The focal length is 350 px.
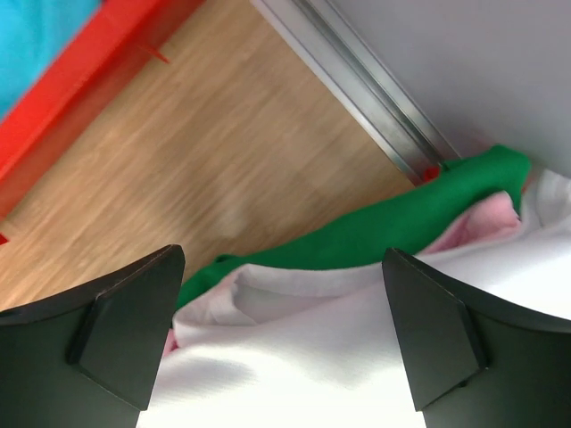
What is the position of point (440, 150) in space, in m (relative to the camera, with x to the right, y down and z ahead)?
(0.101, -0.042, 0.228)

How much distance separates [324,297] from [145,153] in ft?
0.456

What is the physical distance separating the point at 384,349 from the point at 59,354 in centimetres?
11.2

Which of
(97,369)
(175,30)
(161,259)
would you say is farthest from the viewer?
(175,30)

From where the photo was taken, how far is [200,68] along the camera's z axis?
20.7 cm

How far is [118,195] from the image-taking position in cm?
21.9

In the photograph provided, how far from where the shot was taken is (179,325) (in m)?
0.164

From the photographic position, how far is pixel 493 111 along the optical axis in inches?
6.29

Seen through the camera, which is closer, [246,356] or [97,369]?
[97,369]

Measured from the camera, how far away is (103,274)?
0.750 ft

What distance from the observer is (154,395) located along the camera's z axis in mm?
148

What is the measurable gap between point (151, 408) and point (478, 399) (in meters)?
0.129

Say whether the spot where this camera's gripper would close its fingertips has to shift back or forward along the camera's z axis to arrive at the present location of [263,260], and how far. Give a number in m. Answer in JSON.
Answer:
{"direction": "forward", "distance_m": 0.038}

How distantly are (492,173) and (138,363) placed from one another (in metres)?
0.173

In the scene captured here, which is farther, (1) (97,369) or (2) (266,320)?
(2) (266,320)

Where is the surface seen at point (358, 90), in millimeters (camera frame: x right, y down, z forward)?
(44, -76, 215)

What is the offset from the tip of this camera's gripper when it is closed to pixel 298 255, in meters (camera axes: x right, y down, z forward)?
(0.009, 0.004, 0.034)

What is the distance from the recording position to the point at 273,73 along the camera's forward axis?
0.686ft

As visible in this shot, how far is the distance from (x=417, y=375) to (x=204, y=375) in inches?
3.52

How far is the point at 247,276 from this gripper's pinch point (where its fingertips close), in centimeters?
2.6

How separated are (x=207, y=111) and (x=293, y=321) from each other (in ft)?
0.442

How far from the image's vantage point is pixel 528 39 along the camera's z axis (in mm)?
115

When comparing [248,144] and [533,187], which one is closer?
[533,187]

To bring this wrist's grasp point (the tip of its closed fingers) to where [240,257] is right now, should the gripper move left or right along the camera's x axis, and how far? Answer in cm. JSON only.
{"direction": "left", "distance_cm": 2.3}

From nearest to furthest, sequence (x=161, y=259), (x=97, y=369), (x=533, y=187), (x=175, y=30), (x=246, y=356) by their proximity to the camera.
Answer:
(x=97, y=369)
(x=161, y=259)
(x=246, y=356)
(x=533, y=187)
(x=175, y=30)

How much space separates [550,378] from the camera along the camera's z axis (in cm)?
5.7

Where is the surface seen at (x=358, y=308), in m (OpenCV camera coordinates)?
(0.031, 0.041, 0.150)
